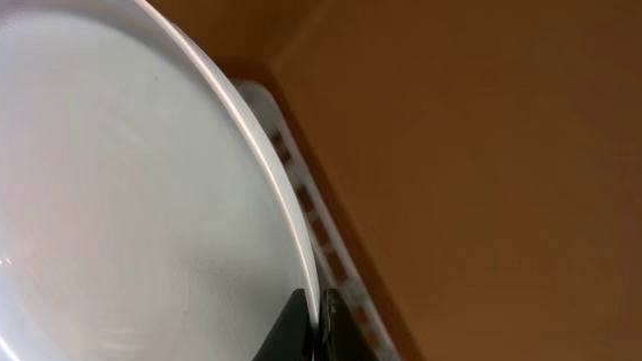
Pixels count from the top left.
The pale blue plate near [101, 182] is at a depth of twelve centimetres.
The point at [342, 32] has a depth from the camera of sixty-five centimetres.
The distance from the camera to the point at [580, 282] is forty-seven centimetres.
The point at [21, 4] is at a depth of eleven centimetres.
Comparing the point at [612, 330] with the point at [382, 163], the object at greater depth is the point at [382, 163].
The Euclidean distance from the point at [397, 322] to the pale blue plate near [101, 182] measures sixty centimetres.
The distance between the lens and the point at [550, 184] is forty-eight centimetres.
